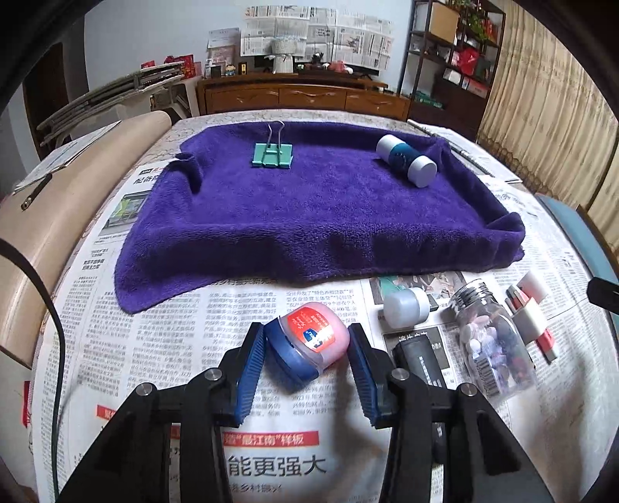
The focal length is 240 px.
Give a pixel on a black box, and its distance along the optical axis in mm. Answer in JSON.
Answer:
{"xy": [420, 360], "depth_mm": 115}

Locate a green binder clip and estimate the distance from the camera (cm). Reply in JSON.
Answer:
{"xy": [272, 155], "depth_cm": 23.6}

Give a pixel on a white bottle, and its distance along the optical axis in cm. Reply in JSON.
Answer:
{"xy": [406, 308], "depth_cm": 12.5}

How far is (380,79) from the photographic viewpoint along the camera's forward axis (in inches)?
66.75

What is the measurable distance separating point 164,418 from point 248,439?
0.181 ft

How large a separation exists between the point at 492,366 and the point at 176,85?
219.7 cm

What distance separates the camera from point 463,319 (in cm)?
12.6

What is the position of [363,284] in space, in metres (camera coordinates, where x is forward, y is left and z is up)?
(0.156, -0.038, -0.011)

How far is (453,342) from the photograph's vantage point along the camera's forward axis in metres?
0.132

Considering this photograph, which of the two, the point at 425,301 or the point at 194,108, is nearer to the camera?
the point at 425,301

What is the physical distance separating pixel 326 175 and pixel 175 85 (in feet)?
6.488

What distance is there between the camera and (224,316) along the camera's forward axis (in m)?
0.135

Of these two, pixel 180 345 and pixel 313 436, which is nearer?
pixel 313 436

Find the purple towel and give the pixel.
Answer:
[310, 217]

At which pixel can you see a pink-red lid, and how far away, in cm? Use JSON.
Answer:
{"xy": [308, 348], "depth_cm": 10.4}

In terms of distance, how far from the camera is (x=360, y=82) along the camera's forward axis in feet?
4.953

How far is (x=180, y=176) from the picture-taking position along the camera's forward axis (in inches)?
6.79

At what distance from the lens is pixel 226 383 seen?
0.230 ft

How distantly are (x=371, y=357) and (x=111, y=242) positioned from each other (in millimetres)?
231

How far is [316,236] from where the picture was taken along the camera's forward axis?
0.440ft

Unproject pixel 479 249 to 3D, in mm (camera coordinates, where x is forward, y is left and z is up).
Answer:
(154, -139, 16)

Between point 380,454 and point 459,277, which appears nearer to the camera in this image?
point 380,454
